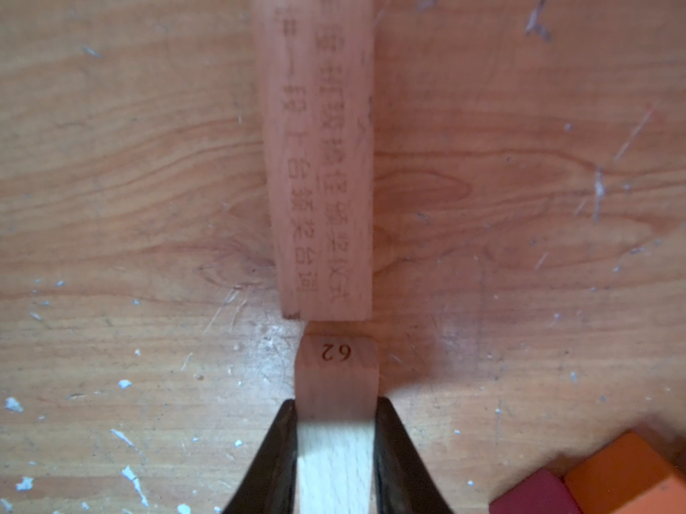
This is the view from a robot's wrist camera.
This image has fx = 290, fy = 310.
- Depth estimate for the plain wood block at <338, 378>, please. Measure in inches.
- 3 in
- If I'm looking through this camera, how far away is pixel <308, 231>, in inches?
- 3 in
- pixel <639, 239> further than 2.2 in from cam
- yes
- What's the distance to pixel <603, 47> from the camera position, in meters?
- 0.07 m
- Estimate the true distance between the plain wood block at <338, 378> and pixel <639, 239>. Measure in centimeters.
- 9 cm
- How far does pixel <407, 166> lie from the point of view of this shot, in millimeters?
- 78 mm
